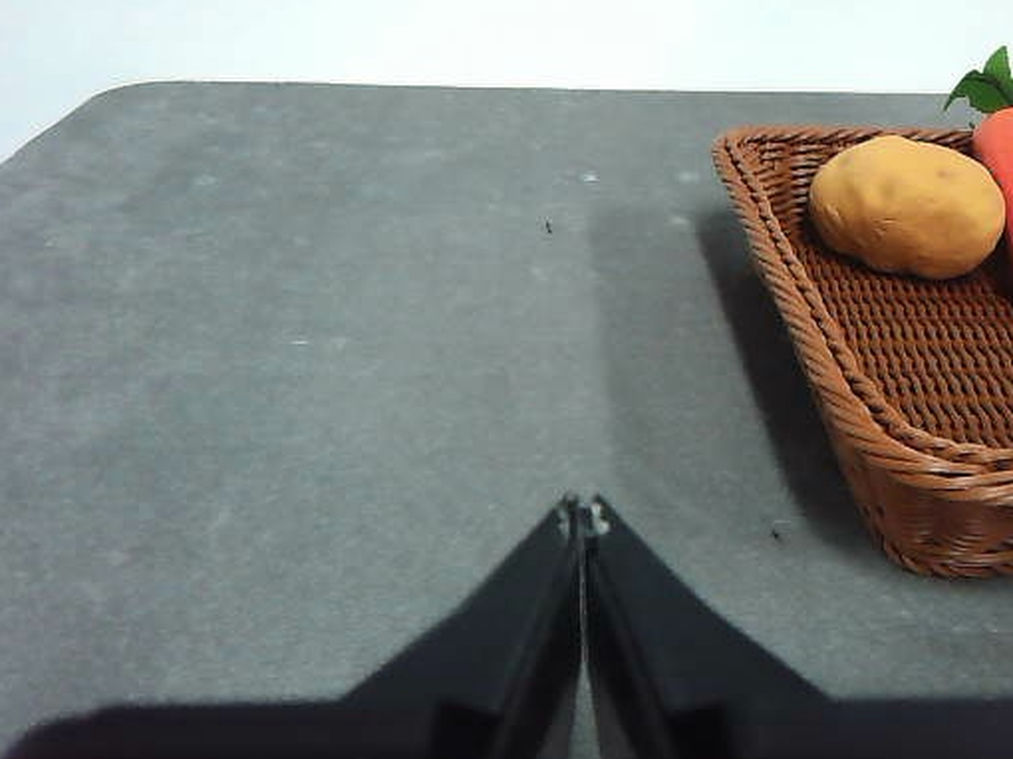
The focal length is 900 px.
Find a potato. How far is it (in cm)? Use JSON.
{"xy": [906, 205], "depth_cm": 41.2}
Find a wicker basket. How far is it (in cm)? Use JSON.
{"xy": [1002, 452], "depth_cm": 24.7}
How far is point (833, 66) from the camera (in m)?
0.75
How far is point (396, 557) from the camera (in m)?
0.28
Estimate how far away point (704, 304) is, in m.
0.43
